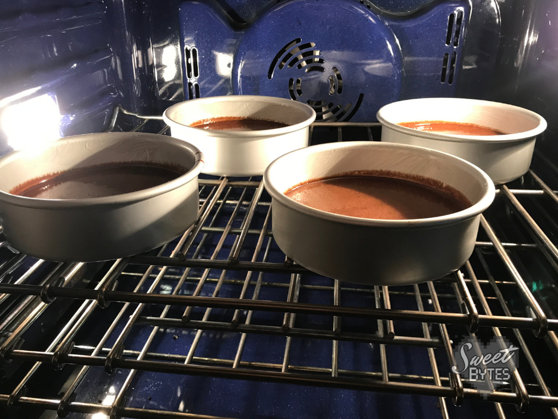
Measured along its longest side, the oven wall vent opening at (314,83) is about fourteen centimetres.
Of the round aluminum cake pan at (369,235) and the vent slot at (281,54), the one farther from the camera is the vent slot.
Tip to tip, the chocolate cake batter at (380,195) measures about twenty centimetres.
